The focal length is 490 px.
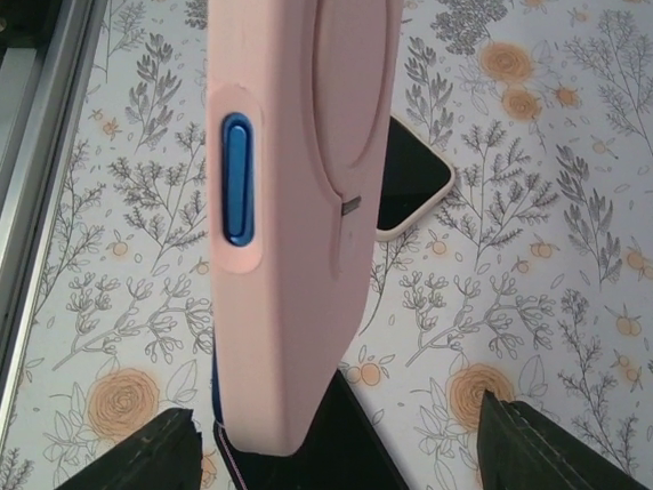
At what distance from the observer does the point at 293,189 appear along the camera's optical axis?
7.8 centimetres

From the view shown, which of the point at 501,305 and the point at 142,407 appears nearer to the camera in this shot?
the point at 142,407

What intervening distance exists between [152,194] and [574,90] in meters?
0.321

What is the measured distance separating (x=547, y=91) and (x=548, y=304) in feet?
0.563

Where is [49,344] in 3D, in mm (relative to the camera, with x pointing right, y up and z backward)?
(-162, -58, -288)

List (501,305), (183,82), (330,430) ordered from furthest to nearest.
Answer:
(183,82)
(501,305)
(330,430)

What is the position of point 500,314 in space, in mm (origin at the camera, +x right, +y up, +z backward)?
(108, -43, -298)

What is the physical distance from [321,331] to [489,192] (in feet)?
0.872

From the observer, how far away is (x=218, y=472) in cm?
26.0

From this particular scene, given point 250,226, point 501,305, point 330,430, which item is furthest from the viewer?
point 501,305

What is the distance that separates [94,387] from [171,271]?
79 millimetres

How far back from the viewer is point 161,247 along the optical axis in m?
0.314

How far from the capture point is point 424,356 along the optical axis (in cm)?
28.7

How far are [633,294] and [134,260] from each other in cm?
31.7

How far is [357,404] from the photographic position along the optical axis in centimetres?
26.6

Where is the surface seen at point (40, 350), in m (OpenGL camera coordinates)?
(-0.166, -0.061, -0.286)

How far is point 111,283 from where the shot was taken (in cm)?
30.3

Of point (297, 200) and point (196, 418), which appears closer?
point (297, 200)

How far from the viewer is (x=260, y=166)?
2.82 inches

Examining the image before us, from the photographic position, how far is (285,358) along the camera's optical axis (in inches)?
3.23

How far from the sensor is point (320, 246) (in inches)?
3.61

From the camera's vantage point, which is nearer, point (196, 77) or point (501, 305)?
point (501, 305)

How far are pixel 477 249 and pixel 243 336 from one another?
0.263 metres
